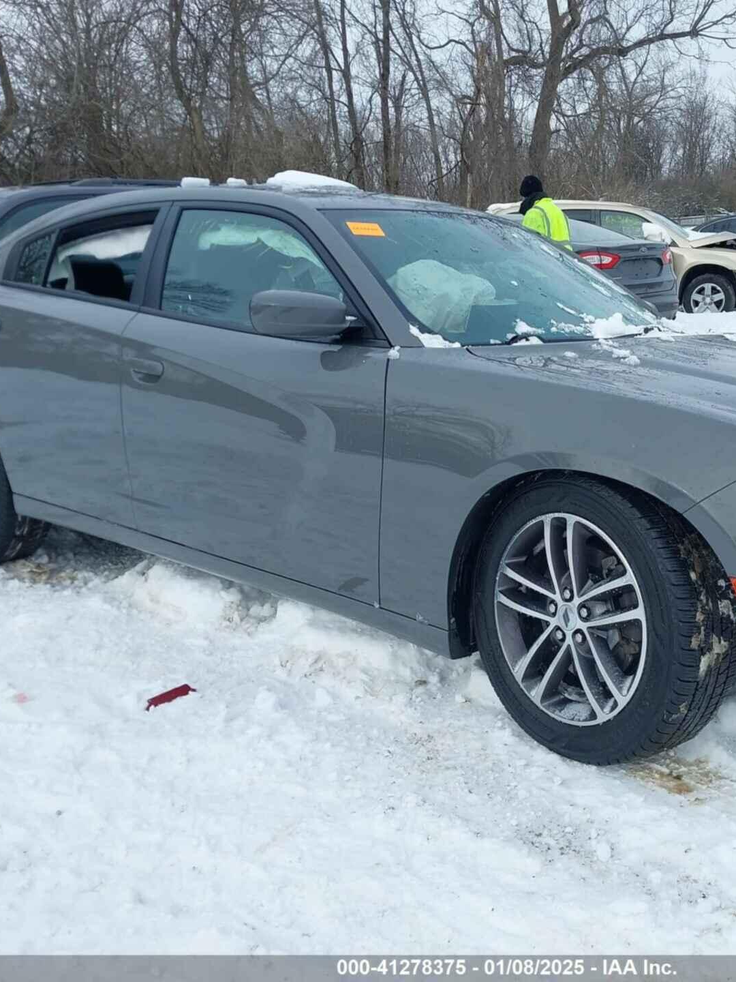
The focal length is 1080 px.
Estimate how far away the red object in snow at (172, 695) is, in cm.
341.8
